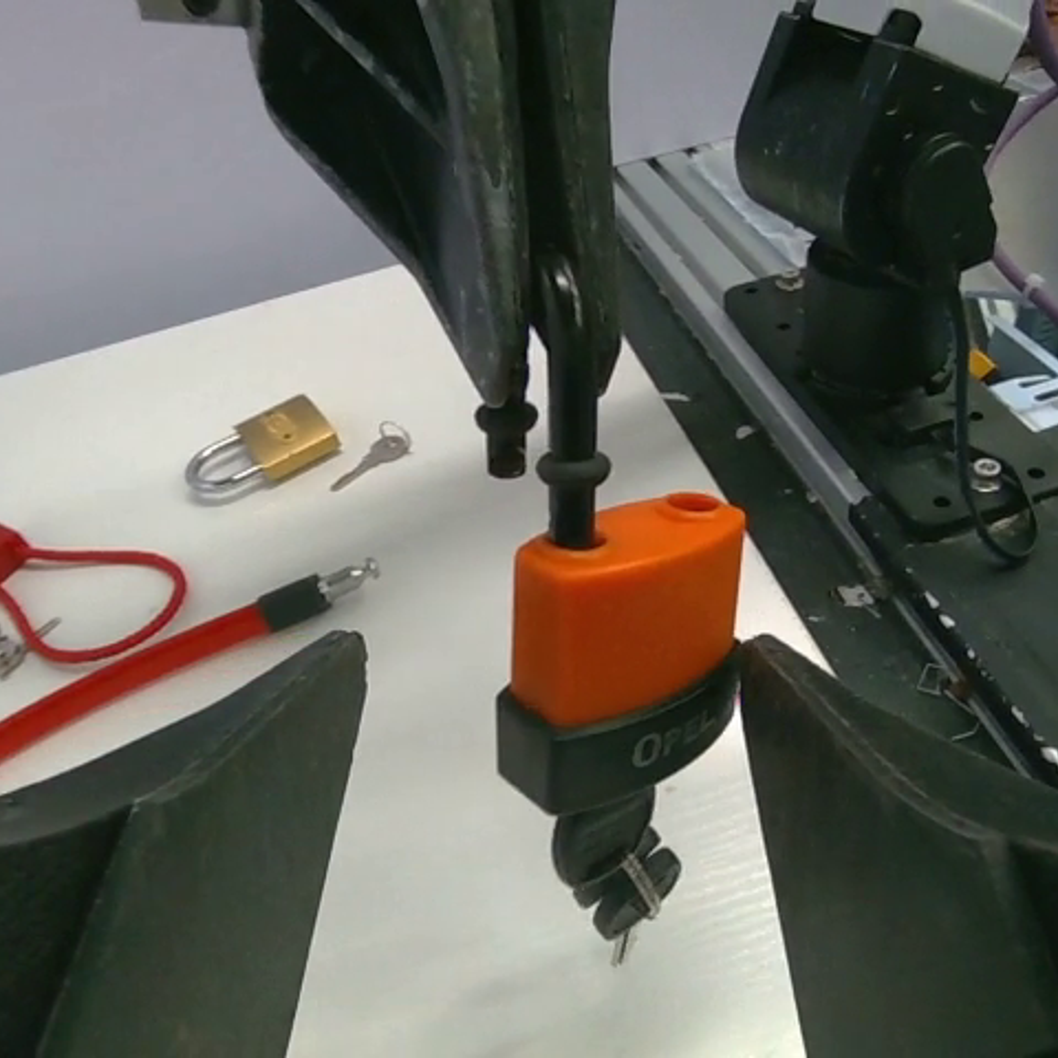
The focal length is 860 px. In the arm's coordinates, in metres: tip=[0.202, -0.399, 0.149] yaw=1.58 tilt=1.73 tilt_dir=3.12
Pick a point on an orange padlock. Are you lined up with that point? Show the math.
Orange padlock: pixel (629, 602)
Where the gripper would land if lowered vertically: (637, 966)
Error right in the picture: about 0.017 m
Error up in the picture: about -0.013 m (measured parallel to the ground, though from here the point appears above the landing spot)
Picture right, in the arm's axes = (cos(yaw), sin(yaw)) = (cos(1.58), sin(1.58)) = (-0.009, 1.000)
Picture up, in the arm's axes = (-sin(yaw), cos(yaw)) = (-1.000, -0.009)
Move = error right * picture right + error up * picture up = 0.017 * (-0.009, 1.000) + (-0.013) * (-1.000, -0.009) = (0.013, 0.017) m
Target = tip + move = (0.202, -0.399) + (0.013, 0.017) = (0.215, -0.382) m
Length of the move = sqrt(0.013^2 + 0.017^2) = 0.021 m
Lined up (within 0.02 m)? 0.021 >= 0.02, so no
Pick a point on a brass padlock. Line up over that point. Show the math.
Brass padlock: pixel (267, 441)
Where the gripper would land if lowered vertically: (637, 966)
Error right in the picture: about -0.161 m
Error up in the picture: about 0.248 m
Picture right, in the arm's axes = (cos(yaw), sin(yaw)) = (cos(1.58), sin(1.58)) = (-0.009, 1.000)
Picture up, in the arm's axes = (-sin(yaw), cos(yaw)) = (-1.000, -0.009)
Move = error right * picture right + error up * picture up = -0.161 * (-0.009, 1.000) + 0.248 * (-1.000, -0.009) = (-0.247, -0.163) m
Target = tip + move = (0.202, -0.399) + (-0.247, -0.163) = (-0.045, -0.562) m
Length of the move = sqrt((-0.247)^2 + (-0.163)^2) = 0.296 m
Lined up before moving (within 0.02 m)? 0.296 >= 0.02, so no
